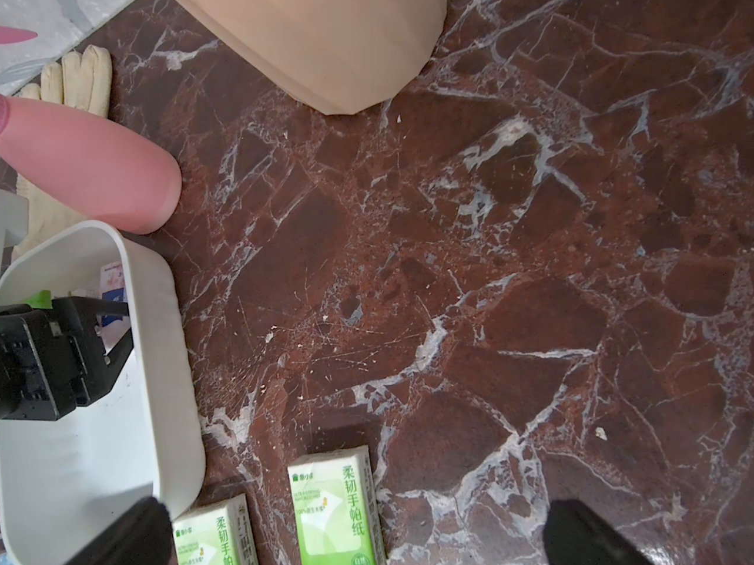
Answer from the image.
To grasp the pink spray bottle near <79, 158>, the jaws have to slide left.
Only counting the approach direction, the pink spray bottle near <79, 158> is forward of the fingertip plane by 0.250 metres.
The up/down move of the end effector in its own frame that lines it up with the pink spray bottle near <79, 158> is 0.035 metres up.
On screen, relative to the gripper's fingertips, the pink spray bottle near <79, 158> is higher.
